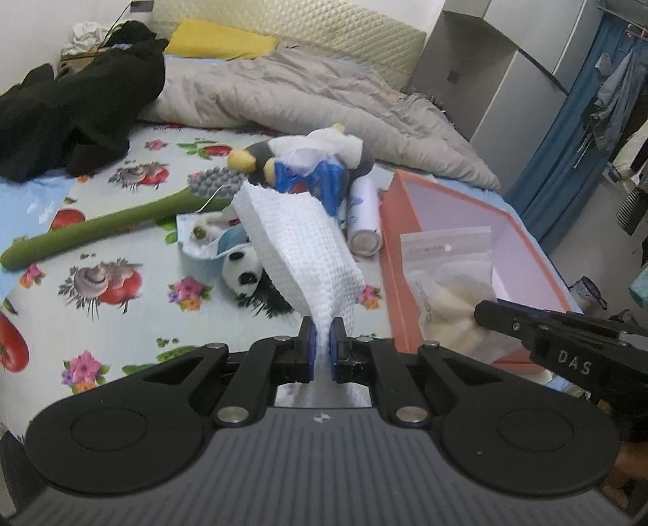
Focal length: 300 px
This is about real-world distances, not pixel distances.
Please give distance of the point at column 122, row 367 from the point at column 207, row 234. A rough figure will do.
0.22 metres
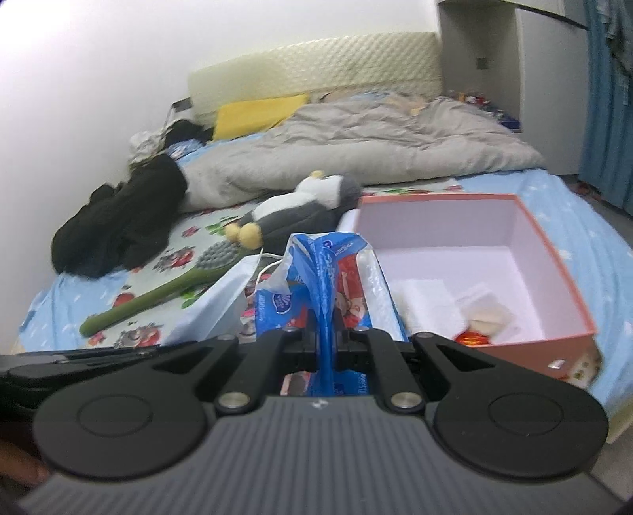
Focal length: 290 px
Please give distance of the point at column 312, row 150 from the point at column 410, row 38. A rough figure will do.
1.50 metres
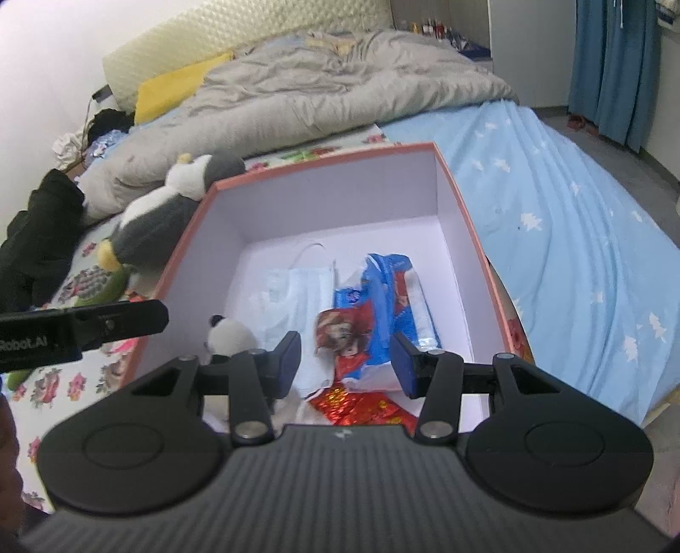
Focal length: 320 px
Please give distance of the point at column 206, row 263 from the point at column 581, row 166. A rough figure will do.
0.65 metres
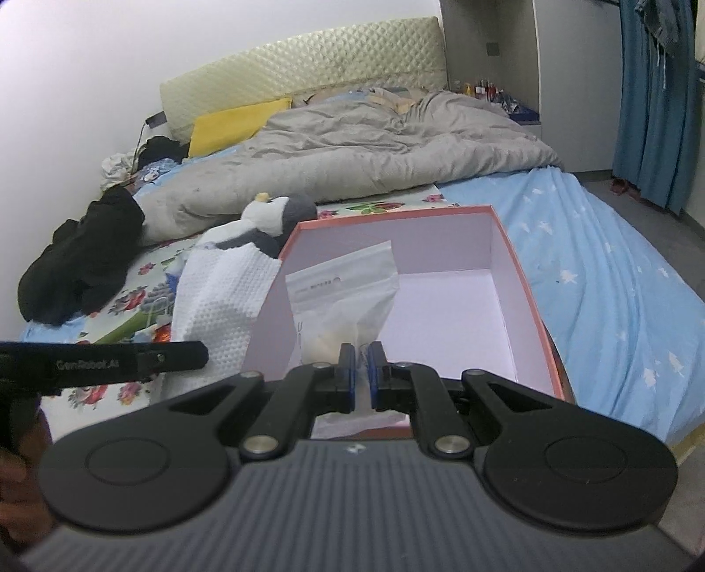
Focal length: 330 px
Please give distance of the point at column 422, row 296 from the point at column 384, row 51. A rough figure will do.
1.77 metres
